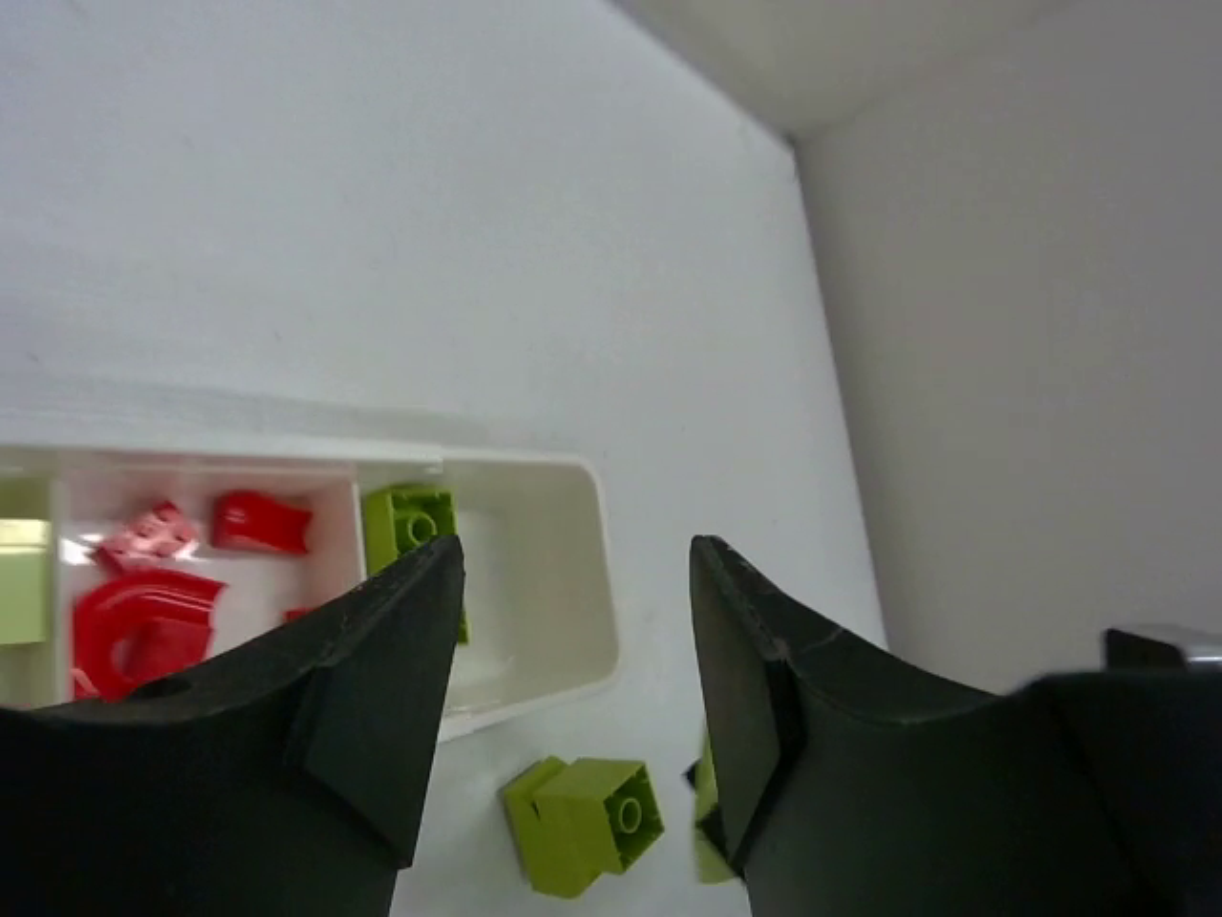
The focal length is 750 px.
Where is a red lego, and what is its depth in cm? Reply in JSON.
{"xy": [252, 520], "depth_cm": 25.1}
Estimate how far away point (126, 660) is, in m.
0.214
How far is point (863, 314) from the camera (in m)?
0.761
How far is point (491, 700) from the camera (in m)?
0.305
